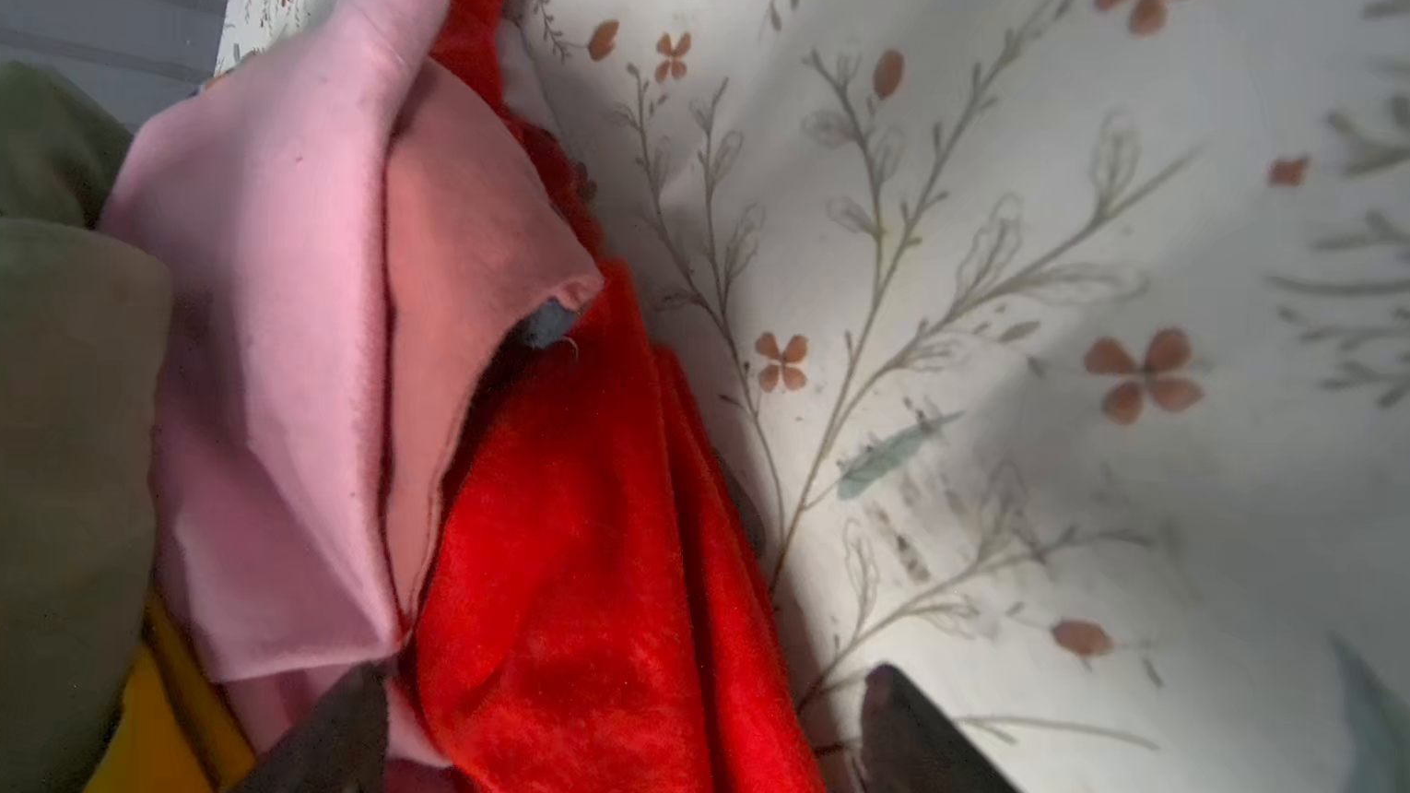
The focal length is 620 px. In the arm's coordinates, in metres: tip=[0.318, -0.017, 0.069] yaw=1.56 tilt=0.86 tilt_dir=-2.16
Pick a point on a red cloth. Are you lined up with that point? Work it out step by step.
Red cloth: pixel (605, 697)
Going straight down, the gripper lands at: (807, 577)
Error right in the picture: about -0.019 m
Error up in the picture: about -0.015 m
Picture right, in the arm's axes = (cos(yaw), sin(yaw)) = (cos(1.56), sin(1.56)) = (0.011, 1.000)
Picture up, in the arm's axes = (-sin(yaw), cos(yaw)) = (-1.000, 0.011)
Move = error right * picture right + error up * picture up = -0.019 * (0.011, 1.000) + (-0.015) * (-1.000, 0.011) = (0.015, -0.019) m
Target = tip + move = (0.318, -0.017) + (0.015, -0.019) = (0.333, -0.036) m
Distance to move = sqrt(0.015^2 + (-0.019)^2) = 0.024 m
Lined up (within 0.02 m)? 0.024 >= 0.02, so no
